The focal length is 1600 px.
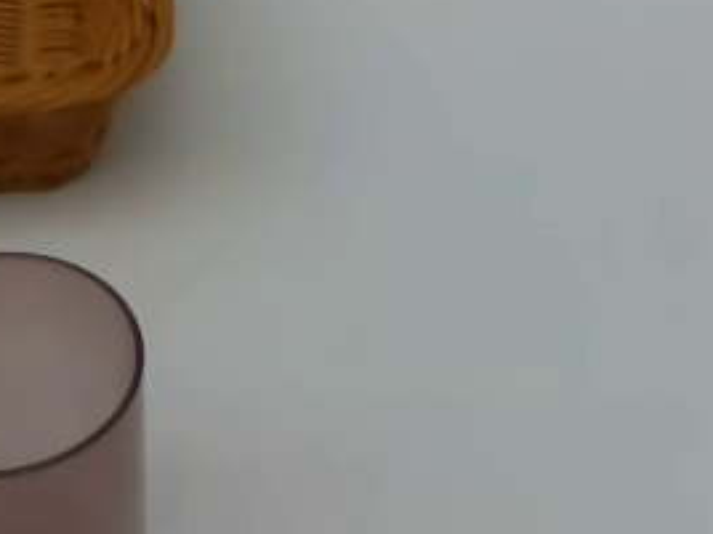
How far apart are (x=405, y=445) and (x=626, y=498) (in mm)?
65

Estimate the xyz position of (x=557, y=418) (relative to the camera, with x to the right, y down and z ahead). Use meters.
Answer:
(0.061, 0.046, 0.495)

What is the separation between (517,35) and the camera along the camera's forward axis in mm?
641

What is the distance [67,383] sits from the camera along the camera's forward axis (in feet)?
1.30

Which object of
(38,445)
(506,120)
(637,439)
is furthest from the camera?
(506,120)

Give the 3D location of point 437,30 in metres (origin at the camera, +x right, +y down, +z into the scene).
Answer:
(0.031, -0.093, 0.641)

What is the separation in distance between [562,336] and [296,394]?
9.0cm

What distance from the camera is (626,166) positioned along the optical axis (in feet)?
1.92

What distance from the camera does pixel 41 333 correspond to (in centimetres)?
39.2

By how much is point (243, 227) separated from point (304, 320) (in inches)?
1.94

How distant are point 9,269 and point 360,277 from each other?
17.3cm

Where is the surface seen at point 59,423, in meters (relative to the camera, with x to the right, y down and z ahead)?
(-0.076, 0.040, 0.403)

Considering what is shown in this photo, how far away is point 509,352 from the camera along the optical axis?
0.51m

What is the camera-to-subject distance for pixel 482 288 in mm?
535

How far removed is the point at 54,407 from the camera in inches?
15.81

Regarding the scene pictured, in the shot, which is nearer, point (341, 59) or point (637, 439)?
point (637, 439)

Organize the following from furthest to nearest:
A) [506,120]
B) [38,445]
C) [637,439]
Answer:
[506,120], [637,439], [38,445]

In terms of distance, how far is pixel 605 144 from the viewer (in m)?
0.59

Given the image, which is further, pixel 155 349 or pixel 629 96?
pixel 629 96

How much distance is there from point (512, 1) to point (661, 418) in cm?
22.5

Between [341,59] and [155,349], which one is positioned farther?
[341,59]

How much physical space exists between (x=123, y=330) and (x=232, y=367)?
132 mm

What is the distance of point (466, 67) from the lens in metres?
0.62
